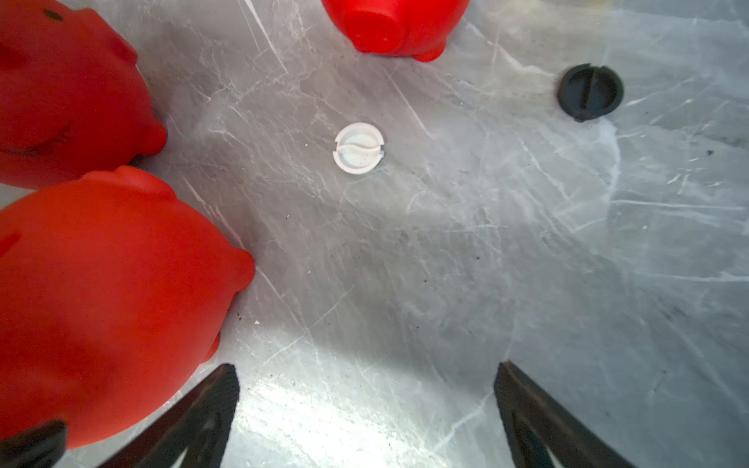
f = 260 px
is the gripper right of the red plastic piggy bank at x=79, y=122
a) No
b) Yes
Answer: b
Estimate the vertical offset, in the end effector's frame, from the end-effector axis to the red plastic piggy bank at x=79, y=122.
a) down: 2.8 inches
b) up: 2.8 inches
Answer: b
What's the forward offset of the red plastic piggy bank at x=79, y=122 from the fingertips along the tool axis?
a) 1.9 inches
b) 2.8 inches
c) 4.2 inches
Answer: c
